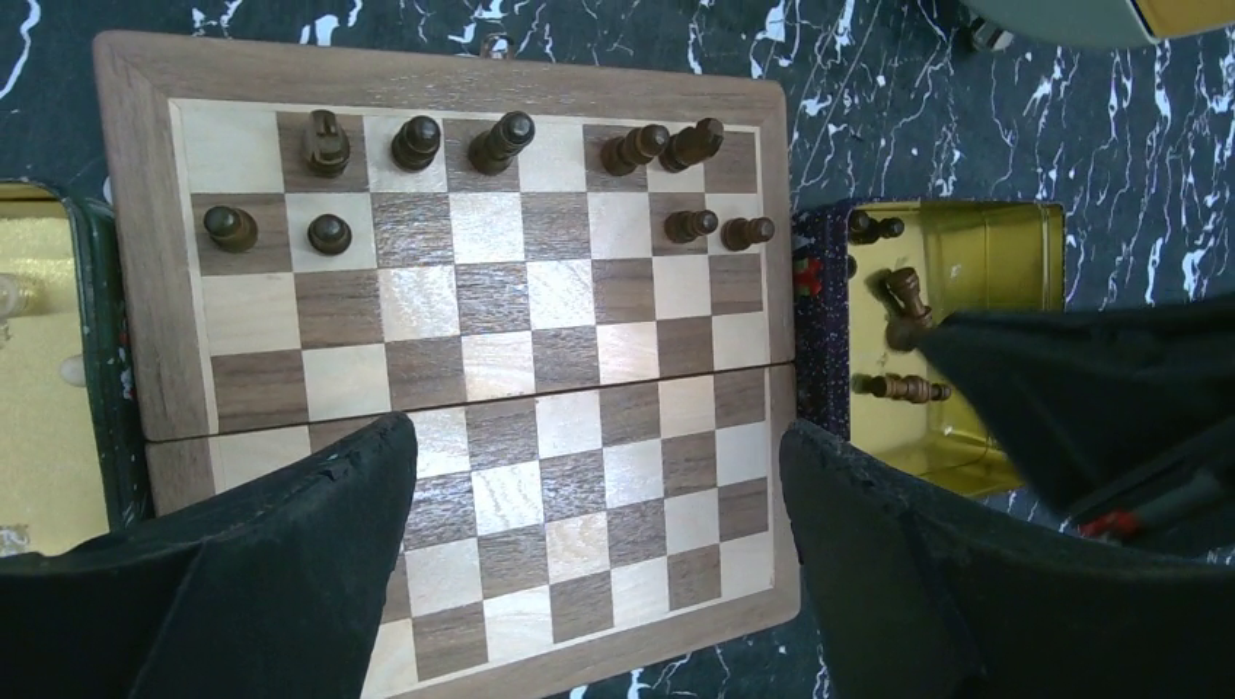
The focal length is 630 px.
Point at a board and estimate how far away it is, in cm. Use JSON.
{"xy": [573, 342], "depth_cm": 28.4}
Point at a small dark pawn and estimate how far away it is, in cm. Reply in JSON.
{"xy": [229, 224], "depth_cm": 20.7}
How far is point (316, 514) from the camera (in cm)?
9.7
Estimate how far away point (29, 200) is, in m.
0.219
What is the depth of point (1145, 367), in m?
0.183
